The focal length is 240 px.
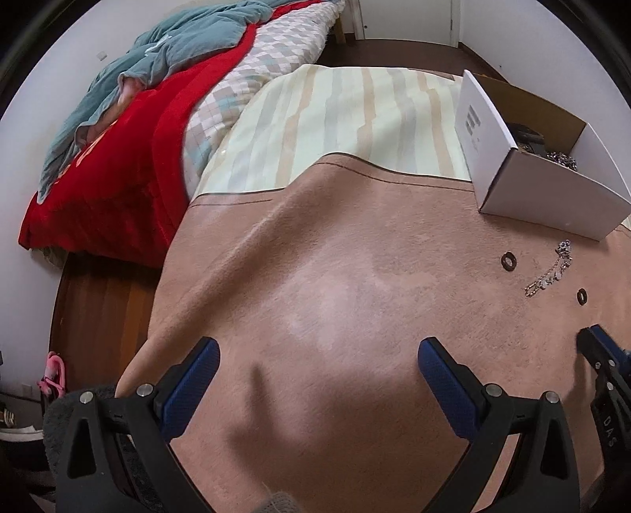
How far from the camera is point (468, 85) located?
0.432 ft

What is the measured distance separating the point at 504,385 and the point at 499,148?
0.15m

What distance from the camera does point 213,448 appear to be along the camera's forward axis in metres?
0.13

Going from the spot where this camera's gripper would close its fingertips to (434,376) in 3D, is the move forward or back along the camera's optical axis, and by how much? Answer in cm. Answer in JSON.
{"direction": "back", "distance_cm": 3.9}

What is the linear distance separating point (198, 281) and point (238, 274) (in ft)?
0.09

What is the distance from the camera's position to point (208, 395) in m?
0.14

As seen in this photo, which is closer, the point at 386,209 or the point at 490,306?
the point at 490,306

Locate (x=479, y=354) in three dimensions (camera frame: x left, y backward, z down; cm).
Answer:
(-10.3, -12.1, 5.5)

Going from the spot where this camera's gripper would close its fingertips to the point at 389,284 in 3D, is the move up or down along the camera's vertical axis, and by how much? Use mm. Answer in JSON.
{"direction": "up", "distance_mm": 24}

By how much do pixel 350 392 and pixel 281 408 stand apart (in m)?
0.04

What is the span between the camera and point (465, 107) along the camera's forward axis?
151 millimetres

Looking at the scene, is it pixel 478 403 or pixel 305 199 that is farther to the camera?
pixel 305 199

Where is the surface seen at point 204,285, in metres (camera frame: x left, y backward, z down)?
(0.075, -0.147, 0.012)

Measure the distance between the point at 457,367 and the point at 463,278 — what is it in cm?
8.1

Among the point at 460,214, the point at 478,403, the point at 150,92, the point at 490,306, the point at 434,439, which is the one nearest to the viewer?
the point at 478,403

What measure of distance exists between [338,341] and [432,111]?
0.24m

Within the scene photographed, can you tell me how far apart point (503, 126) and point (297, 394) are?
0.21 meters

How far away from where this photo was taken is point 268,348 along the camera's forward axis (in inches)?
5.82

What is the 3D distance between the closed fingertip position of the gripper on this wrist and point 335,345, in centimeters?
2.0

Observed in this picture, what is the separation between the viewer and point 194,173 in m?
0.24

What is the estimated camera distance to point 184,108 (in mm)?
223

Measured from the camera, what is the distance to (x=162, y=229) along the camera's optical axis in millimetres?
328

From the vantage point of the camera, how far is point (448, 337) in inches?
5.11

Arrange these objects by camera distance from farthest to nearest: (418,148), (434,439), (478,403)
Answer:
(418,148), (434,439), (478,403)

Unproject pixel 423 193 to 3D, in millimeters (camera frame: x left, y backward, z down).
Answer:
(-83, -170, -58)

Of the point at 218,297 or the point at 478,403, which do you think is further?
the point at 218,297

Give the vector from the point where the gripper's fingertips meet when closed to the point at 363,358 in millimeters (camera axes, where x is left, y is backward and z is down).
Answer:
(-28, -5, 19)
